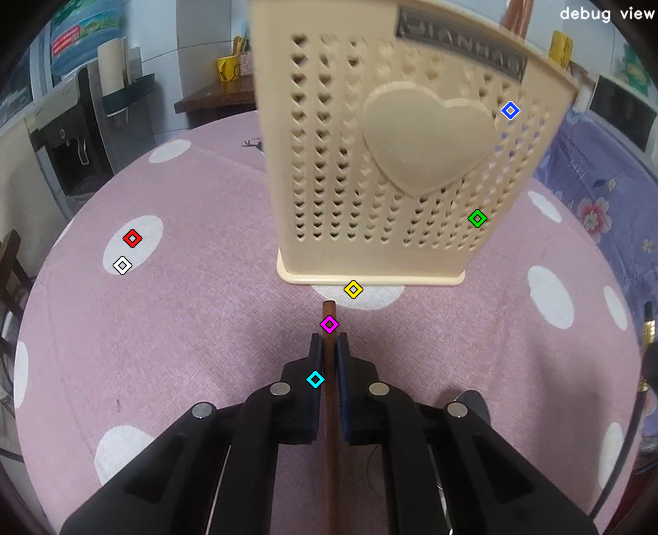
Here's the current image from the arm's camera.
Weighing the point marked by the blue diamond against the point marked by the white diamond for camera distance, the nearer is the point marked by the blue diamond.
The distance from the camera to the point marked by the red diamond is 17.4 cm.
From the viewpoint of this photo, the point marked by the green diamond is 11.7 cm away.
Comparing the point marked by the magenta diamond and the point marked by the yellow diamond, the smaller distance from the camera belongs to the point marked by the magenta diamond.
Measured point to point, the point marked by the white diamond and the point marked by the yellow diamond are 18.6 cm apart.
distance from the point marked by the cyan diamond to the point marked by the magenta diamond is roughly 5.2 cm
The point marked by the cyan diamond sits 8.6 cm from the camera.
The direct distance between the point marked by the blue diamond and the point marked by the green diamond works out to 6.4 cm.
